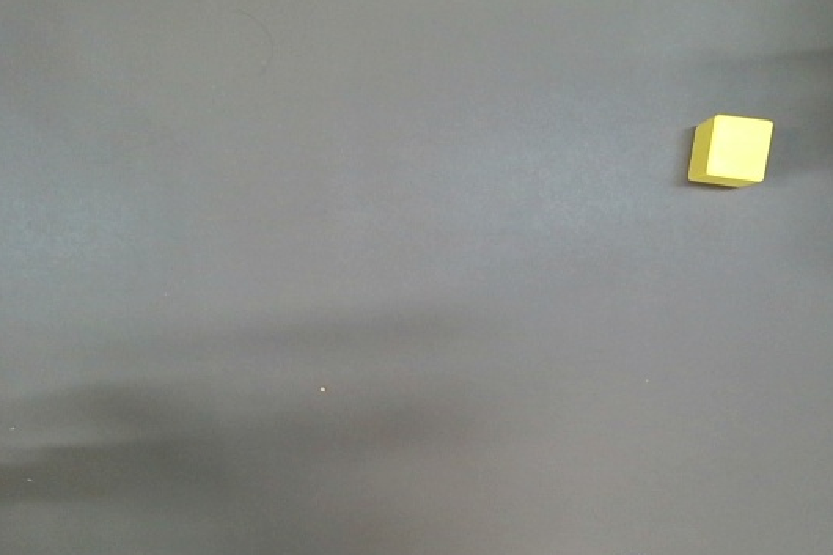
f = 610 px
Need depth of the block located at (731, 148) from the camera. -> 50 centimeters.
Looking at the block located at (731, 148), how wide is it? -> 6 centimeters.
